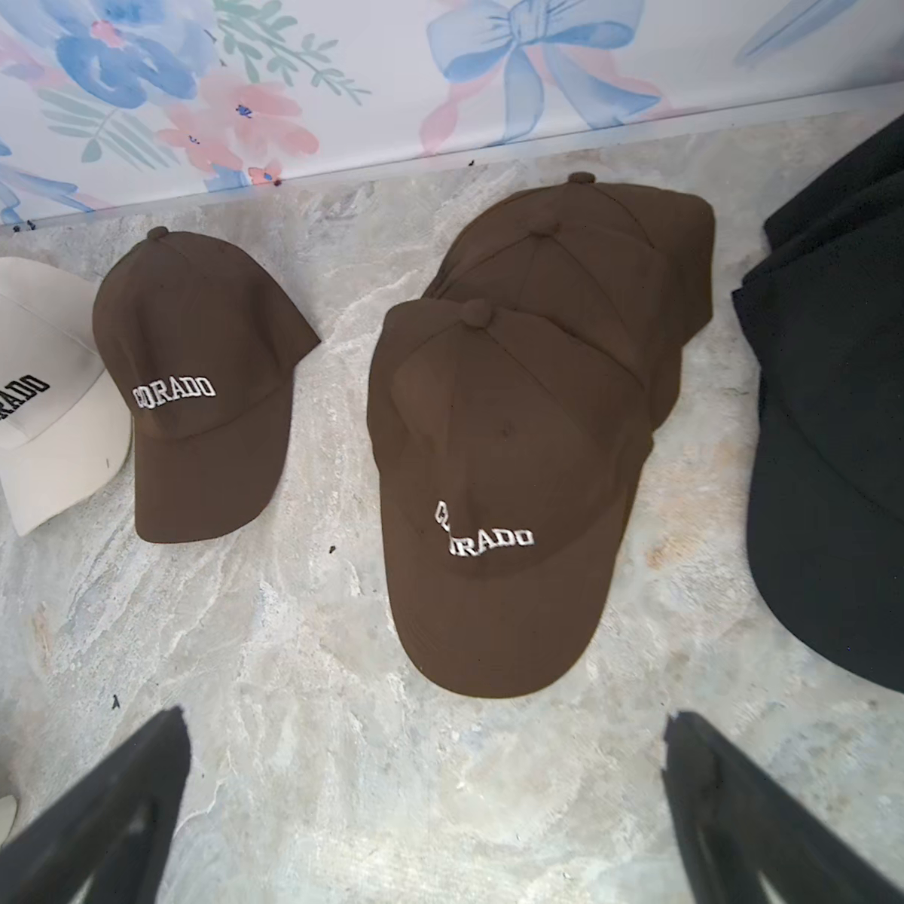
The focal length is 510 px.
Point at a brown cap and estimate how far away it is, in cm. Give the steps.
Location: (203, 334)
Edge pixels: (123, 395), (303, 356)
Span in pixels = sqrt((303 - 123)^2 + (395 - 356)^2) = 184 px
Actual span: about 14.3 cm
Distance from the camera = focal length * actual span / span in pixels = 510 * 14.3 / 184 = 39.6 cm
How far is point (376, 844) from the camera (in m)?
0.348
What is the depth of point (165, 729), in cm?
8.7
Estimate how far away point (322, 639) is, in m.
0.387
